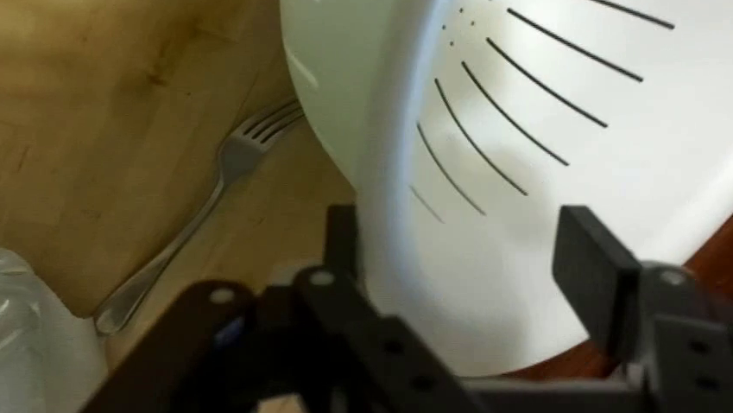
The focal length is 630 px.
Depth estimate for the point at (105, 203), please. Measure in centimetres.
34.2 cm
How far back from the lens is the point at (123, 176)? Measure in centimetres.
33.7 cm
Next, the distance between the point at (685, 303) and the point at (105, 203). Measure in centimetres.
30.0 cm
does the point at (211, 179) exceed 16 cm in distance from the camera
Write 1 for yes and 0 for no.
1
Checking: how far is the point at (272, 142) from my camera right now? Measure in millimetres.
366 mm
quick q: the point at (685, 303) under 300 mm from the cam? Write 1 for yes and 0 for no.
1
